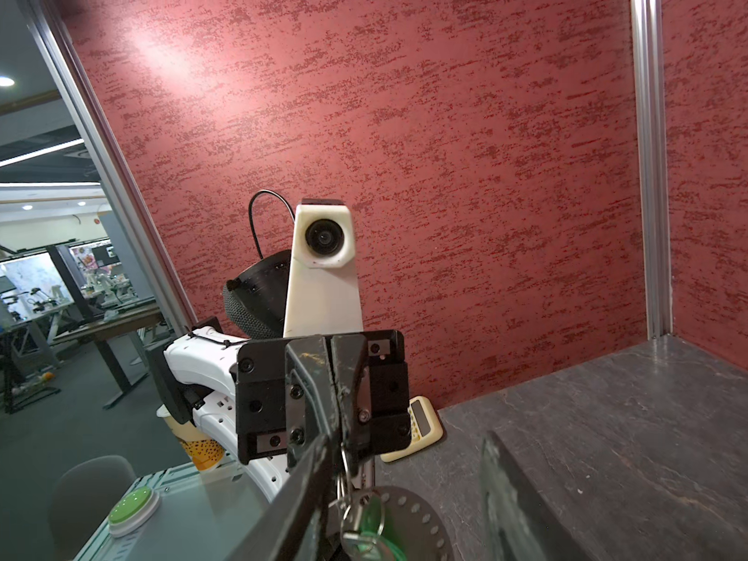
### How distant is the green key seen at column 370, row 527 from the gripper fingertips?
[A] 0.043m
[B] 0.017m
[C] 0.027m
[A]

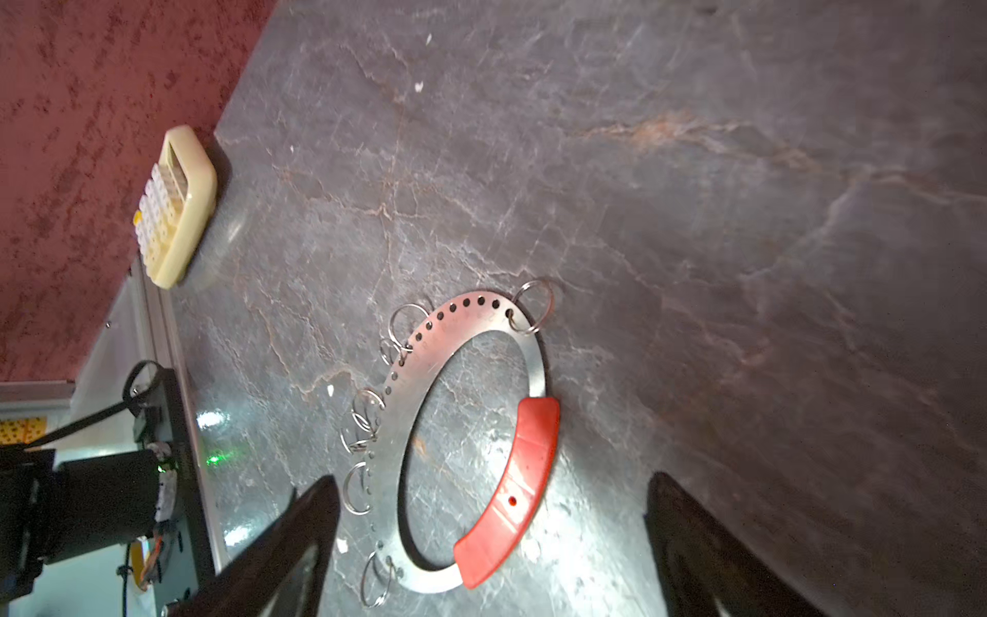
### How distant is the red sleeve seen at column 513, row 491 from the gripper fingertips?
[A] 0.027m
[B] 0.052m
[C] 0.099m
[B]

